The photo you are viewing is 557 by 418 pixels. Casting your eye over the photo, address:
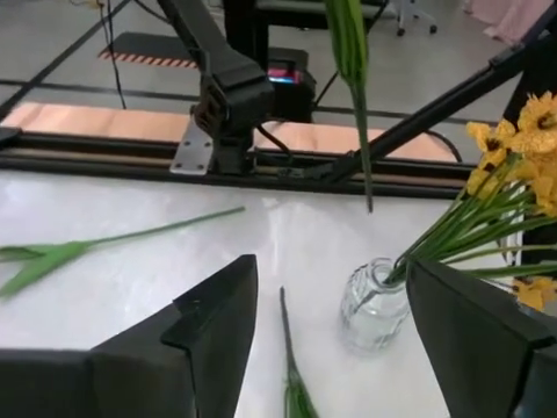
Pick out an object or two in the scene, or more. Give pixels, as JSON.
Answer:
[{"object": "clear glass vase", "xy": [375, 307]}]

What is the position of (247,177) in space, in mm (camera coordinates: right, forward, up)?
(-43, 533, 45)

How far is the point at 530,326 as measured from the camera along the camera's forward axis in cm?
6.2

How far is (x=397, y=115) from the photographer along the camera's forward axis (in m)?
2.396

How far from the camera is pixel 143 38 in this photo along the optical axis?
305.3 cm

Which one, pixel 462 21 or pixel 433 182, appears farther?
pixel 462 21

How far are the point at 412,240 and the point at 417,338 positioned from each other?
0.137 metres

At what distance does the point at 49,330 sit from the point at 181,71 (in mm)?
2614

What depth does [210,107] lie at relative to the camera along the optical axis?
45.3 cm

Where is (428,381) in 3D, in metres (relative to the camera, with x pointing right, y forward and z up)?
(0.144, 0.350, -0.165)

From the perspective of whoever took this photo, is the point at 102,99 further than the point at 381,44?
No

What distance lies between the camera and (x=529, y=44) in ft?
1.256

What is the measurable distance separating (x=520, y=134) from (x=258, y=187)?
39.8cm

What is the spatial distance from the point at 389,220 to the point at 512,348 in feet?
1.495

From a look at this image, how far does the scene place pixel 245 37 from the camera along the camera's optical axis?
3.338 feet

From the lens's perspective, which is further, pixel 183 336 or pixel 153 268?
pixel 153 268

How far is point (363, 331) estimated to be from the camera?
338mm

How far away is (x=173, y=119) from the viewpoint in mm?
649
